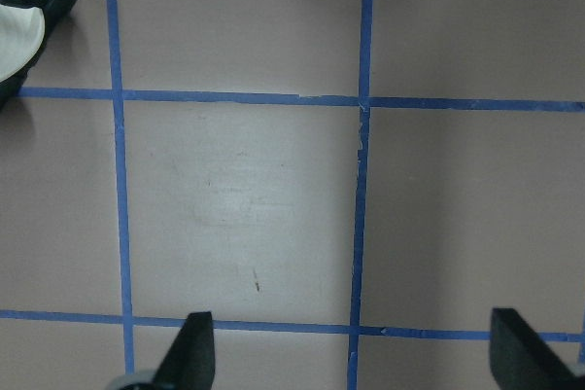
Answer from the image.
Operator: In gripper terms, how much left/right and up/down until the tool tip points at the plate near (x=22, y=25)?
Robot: 27.2 cm to the left, 14.7 cm up
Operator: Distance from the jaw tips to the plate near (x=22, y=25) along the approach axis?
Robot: ~25.4 cm
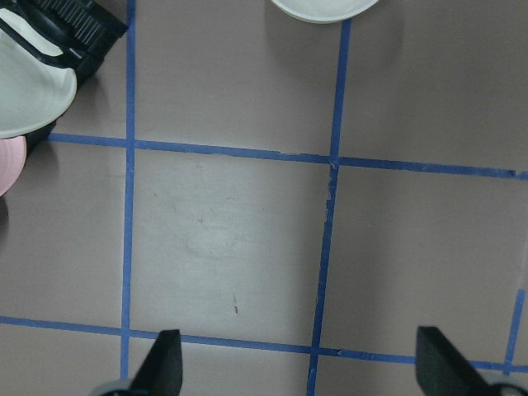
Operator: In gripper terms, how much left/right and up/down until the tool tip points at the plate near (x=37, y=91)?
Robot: 25.4 cm to the left, 14.3 cm up
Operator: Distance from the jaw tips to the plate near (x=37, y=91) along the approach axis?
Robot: ~25.5 cm
